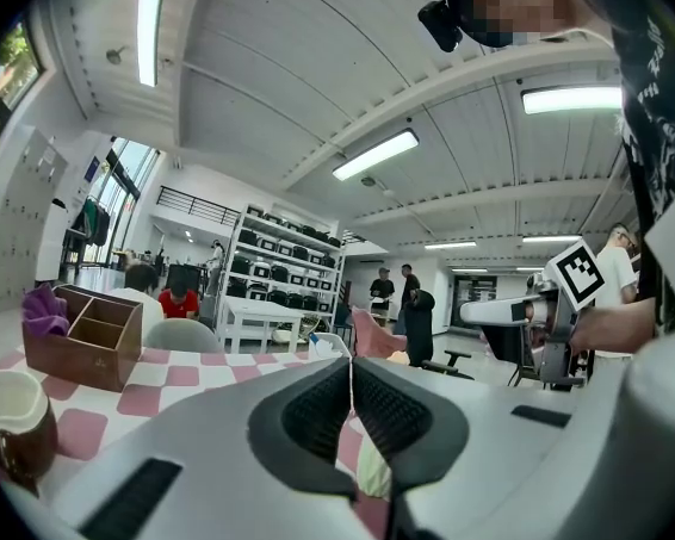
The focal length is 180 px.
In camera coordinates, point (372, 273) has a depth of 559.3 centimeters.
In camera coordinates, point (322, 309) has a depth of 337.9 centimeters.
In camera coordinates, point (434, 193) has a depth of 266.4 centimeters.
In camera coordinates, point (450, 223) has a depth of 346.9 centimeters.
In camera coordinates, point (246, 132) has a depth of 203.6 centimeters.
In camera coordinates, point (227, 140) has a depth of 215.7 centimeters.
